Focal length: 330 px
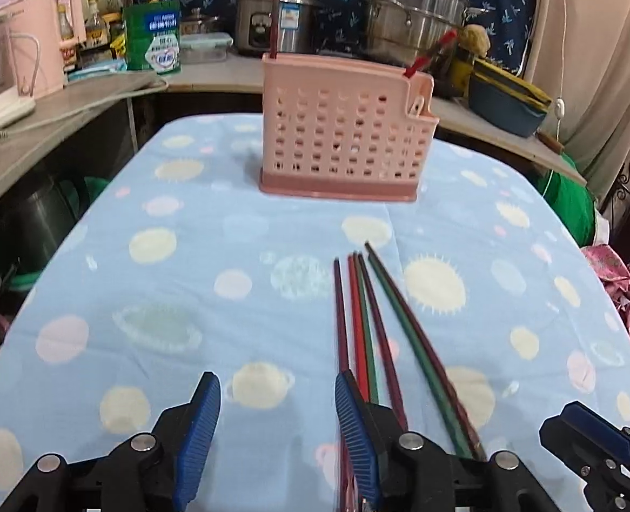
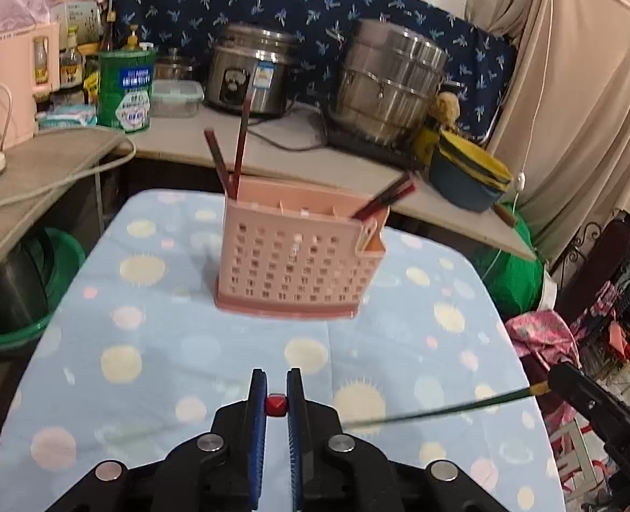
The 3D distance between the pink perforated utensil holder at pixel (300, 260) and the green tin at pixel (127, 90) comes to 53.6 cm.
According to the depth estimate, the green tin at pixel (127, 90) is 54.0 cm from the camera.
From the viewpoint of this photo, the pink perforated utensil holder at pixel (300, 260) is 35.0 cm away.
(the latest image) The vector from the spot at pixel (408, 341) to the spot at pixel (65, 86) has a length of 94.9 cm.
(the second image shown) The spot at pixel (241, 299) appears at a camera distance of 37.8 cm.
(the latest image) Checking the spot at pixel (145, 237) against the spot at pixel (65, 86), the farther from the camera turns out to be the spot at pixel (65, 86).
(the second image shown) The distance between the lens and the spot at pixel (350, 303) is 42.0 cm.
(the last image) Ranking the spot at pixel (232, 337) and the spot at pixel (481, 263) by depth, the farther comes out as the spot at pixel (481, 263).
